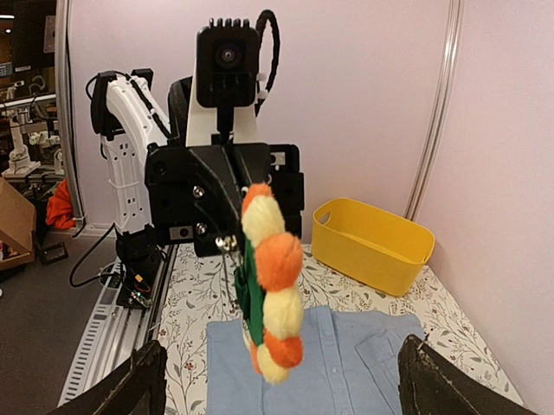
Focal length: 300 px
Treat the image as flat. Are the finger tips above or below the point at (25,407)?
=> above
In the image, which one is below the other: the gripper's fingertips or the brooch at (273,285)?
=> the gripper's fingertips
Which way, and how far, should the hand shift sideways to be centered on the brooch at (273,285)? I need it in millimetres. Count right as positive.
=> -3
